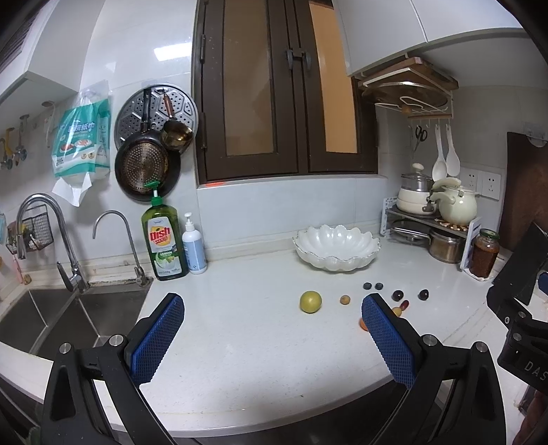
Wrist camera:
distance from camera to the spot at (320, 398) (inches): 9.2
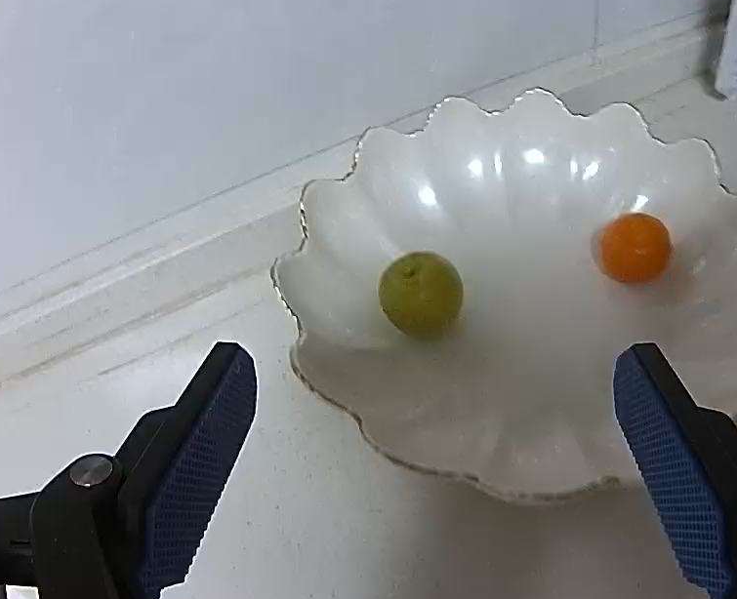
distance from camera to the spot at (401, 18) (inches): 13.6
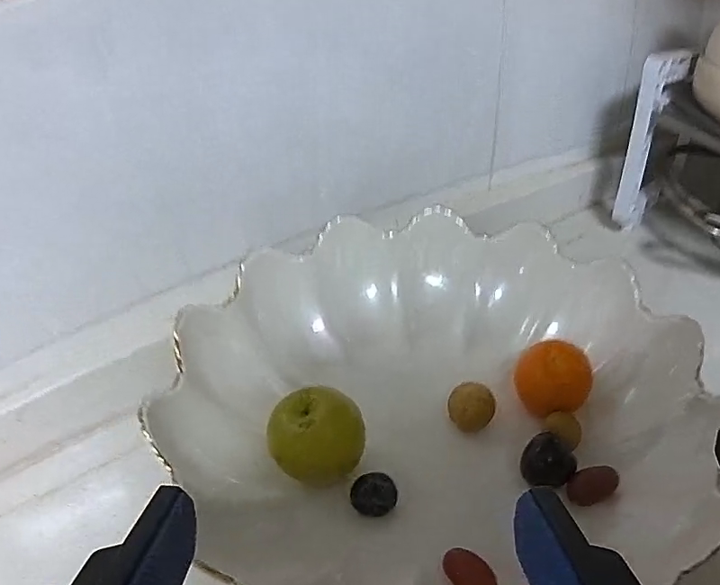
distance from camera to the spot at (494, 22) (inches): 13.7
